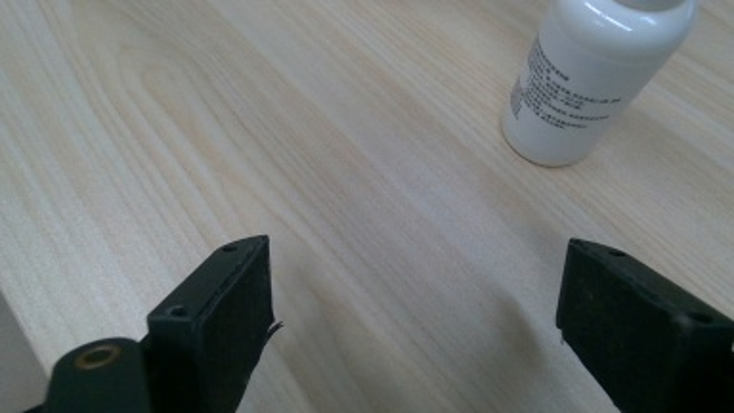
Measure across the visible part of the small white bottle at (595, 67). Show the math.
Real size ≈ 2.9 cm
Edges: (543, 23), (632, 98)
Size in pixels = √((632 − 543)² + (98 − 23)²) = 116 px
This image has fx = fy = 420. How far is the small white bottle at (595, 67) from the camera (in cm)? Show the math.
Depth = focal length × real size ÷ size in pixels = 420 × 2.9 ÷ 116 = 10.5 cm
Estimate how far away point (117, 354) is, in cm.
5.9
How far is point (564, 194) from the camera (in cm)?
12.9
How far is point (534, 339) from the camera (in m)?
0.111
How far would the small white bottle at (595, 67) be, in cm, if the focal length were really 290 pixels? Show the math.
Depth = focal length × real size ÷ size in pixels = 290 × 2.9 ÷ 116 = 7.2 cm
